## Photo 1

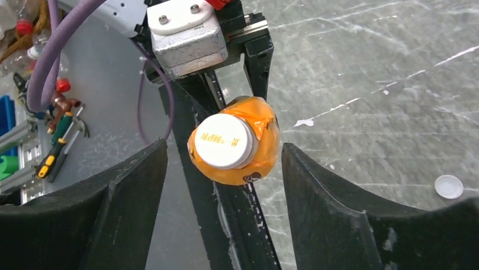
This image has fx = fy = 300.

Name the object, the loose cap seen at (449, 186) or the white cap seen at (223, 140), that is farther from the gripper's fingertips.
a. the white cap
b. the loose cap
b. the loose cap
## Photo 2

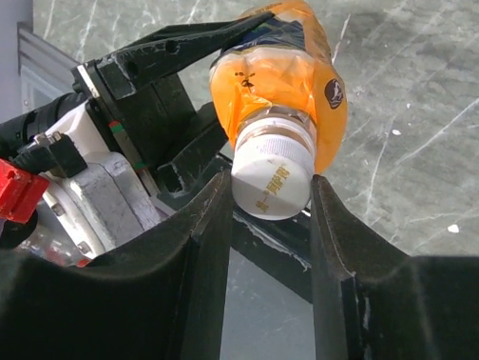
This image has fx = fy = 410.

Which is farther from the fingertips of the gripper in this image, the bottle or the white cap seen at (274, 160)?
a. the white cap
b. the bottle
b. the bottle
